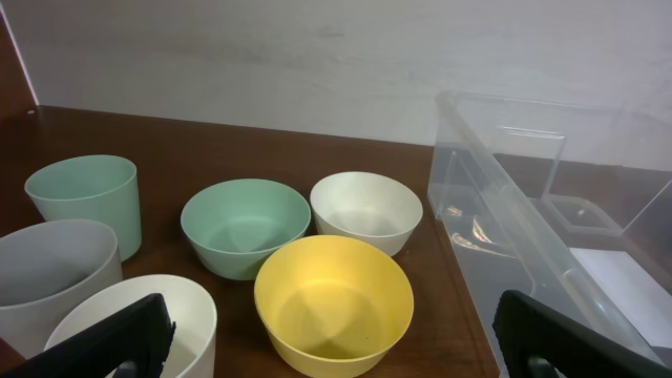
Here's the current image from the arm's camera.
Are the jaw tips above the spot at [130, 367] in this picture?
yes

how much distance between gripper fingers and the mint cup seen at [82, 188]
approx. 32.1cm

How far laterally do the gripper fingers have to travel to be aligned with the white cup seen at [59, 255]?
19.6cm left

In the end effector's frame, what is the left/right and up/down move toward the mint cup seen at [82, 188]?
23.5cm left / 6.4cm down

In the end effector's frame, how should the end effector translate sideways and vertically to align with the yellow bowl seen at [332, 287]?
0.4cm left / 14.2cm down

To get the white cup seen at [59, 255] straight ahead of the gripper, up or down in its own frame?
down

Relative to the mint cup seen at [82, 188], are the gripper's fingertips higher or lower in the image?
lower

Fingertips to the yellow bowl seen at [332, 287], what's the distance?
approx. 21.9cm

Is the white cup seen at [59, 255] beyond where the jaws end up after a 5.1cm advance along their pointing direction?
yes

